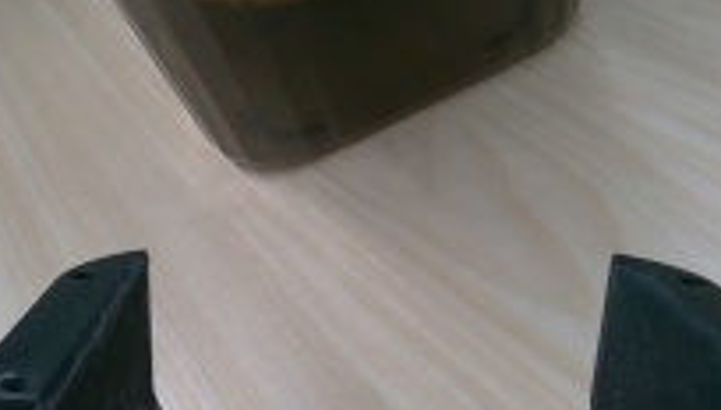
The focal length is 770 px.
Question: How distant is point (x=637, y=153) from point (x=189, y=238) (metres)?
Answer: 0.129 m.

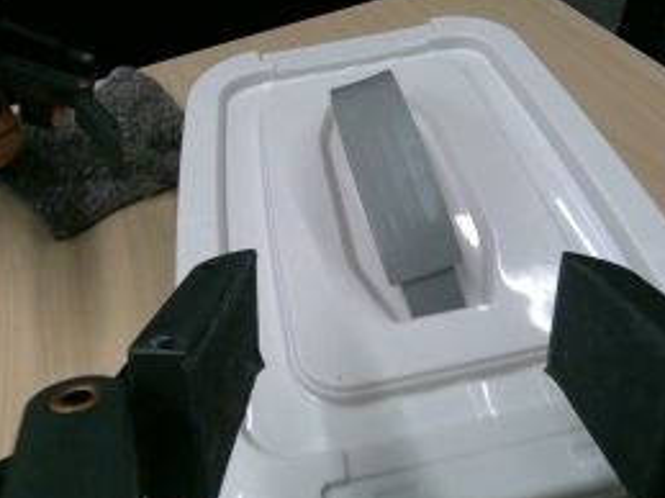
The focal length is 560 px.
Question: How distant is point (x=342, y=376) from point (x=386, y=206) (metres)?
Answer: 0.054 m.

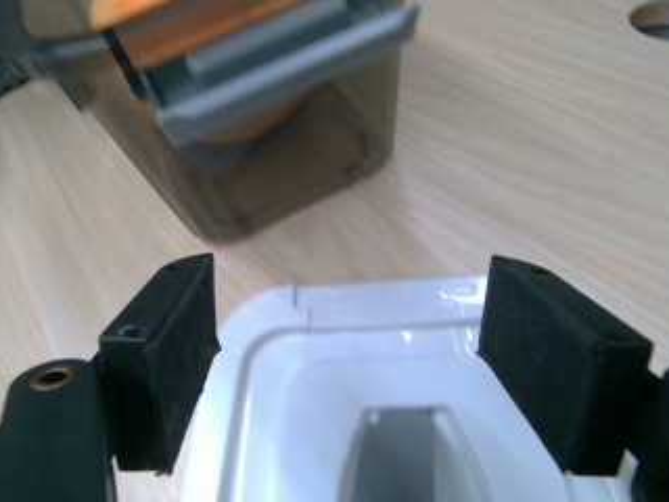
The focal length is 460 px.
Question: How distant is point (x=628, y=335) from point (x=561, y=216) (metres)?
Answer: 0.170 m.

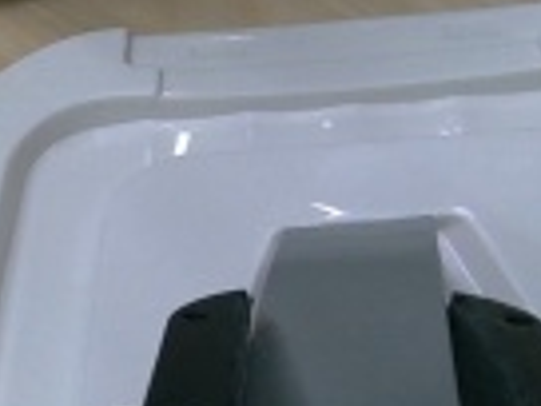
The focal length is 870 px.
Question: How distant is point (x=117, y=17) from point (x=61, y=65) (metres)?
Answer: 0.043 m.

